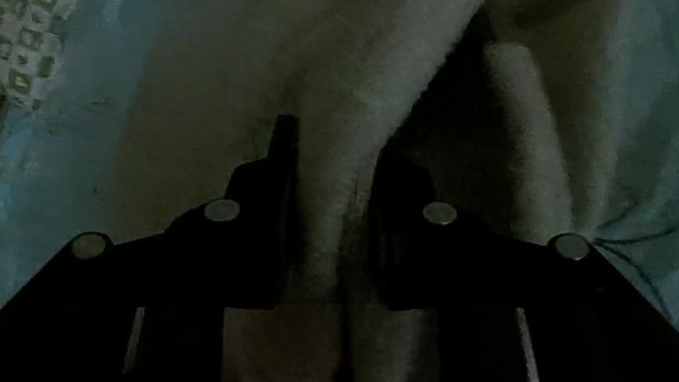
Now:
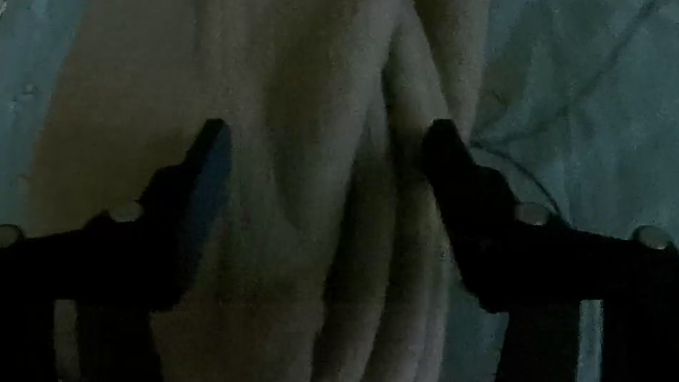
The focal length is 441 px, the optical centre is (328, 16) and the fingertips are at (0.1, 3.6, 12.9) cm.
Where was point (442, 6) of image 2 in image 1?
[581, 83]
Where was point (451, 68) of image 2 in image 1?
[583, 157]
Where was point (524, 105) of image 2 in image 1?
[653, 205]
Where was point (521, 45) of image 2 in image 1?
[657, 136]
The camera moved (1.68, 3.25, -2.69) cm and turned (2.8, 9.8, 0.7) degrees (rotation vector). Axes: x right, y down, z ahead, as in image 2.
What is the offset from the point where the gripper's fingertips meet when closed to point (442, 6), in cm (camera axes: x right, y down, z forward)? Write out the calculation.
Same point in image 1: (581, 83)
Lens distortion: too large to triangulate
Depth by eye ≈ 15.8 cm
Right of the camera = (x − centre x) × depth / focal length = (442 − 328) × 15.8 / 441 = 4.1 cm
Down from the camera = (y − centre y) × depth / focal length = (6 − 16) × 15.8 / 441 = -0.4 cm
From the fingertips = (right, down, depth) − fingertips = (4.1, -0.4, 15.8) − (0.1, 3.6, 12.9) = (4.0, -4.0, 2.9) cm
Between the fingers? no
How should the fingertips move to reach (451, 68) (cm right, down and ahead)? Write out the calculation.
Same point in image 1: (583, 157)
Lens distortion: too large to triangulate
Depth by eye ≈ 14.7 cm
Right of the camera = (x − centre x) × depth / focal length = (451 − 328) × 14.7 / 441 = 4.1 cm
Down from the camera = (y − centre y) × depth / focal length = (68 − 16) × 14.7 / 441 = 1.7 cm
From the fingertips = (right, down, depth) − fingertips = (4.1, 1.7, 14.7) − (0.1, 3.6, 12.9) = (4.0, -1.9, 1.8) cm
Between the fingers? no
